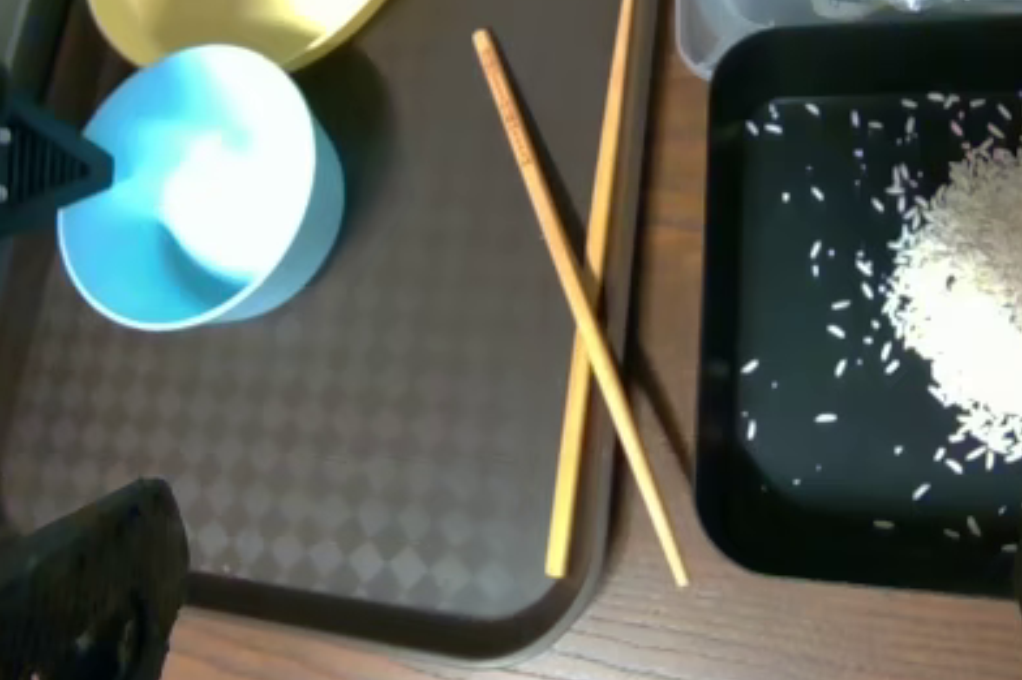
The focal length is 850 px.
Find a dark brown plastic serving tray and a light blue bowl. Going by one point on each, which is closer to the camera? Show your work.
Dark brown plastic serving tray: pixel (345, 423), depth ≈ 34.5 cm
Light blue bowl: pixel (194, 246), depth ≈ 38.1 cm
Compare the depths: 34.5 < 38.1
Closer: dark brown plastic serving tray
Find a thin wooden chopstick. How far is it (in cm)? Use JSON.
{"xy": [559, 243], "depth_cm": 33.2}
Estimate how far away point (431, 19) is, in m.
0.383
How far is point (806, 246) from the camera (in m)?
0.319
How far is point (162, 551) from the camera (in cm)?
9.2
